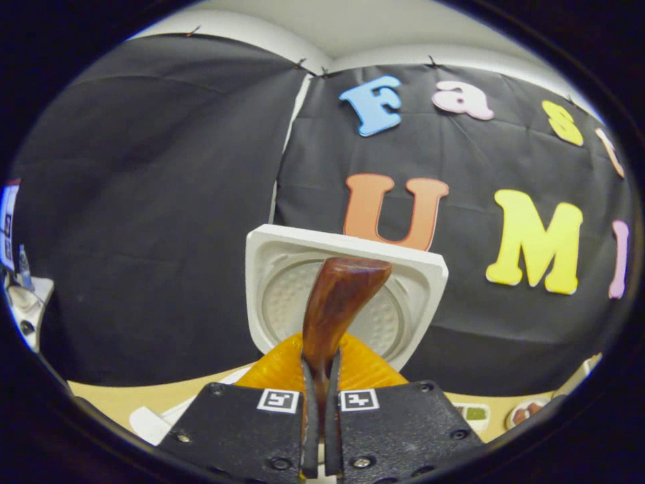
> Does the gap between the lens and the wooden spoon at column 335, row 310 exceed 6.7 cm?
Yes
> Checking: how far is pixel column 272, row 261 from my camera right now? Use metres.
I'd estimate 0.247 m.
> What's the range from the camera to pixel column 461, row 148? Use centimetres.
It's roughly 50.9 cm from the lens.
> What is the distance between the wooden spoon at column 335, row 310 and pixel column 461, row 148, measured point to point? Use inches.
I get 27.8 in.
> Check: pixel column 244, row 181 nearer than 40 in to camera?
Yes
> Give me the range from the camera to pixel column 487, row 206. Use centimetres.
Looks like 47.0 cm.
